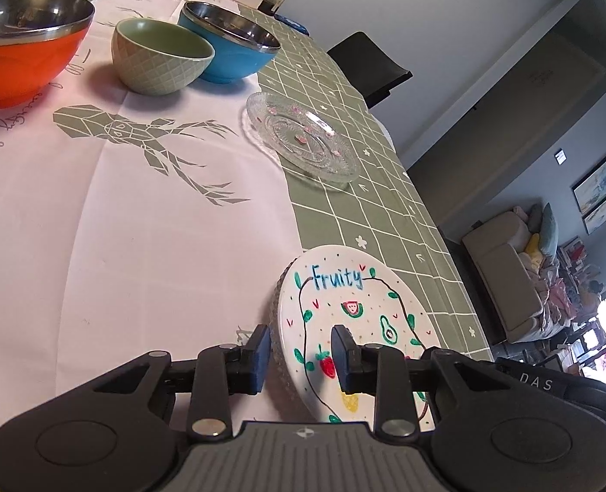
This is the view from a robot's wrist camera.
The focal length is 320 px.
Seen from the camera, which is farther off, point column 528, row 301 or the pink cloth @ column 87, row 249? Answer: Point column 528, row 301
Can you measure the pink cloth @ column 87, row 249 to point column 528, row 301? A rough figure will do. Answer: 2649mm
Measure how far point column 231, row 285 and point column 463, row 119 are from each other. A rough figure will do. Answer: 3105mm
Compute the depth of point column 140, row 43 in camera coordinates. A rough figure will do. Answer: 247mm
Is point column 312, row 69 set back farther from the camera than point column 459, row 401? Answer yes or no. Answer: Yes
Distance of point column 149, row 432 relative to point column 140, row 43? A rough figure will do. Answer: 338mm
